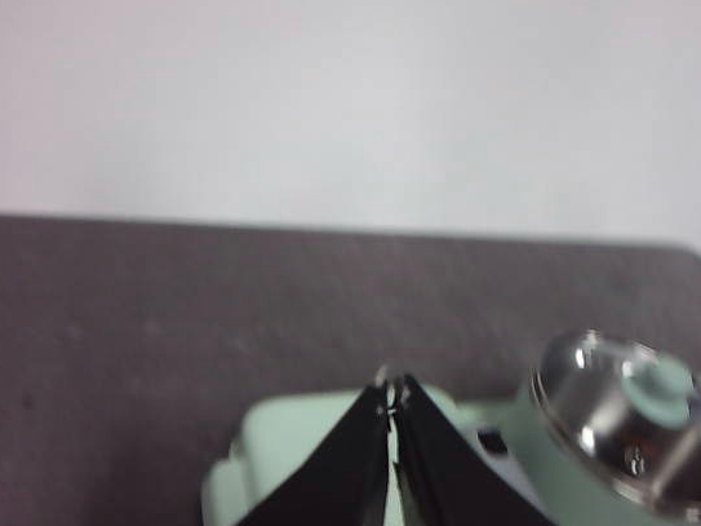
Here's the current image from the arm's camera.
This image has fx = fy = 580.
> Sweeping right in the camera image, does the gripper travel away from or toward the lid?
Toward
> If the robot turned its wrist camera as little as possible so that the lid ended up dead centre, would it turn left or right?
Right
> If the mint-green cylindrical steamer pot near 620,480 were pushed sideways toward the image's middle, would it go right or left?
Left
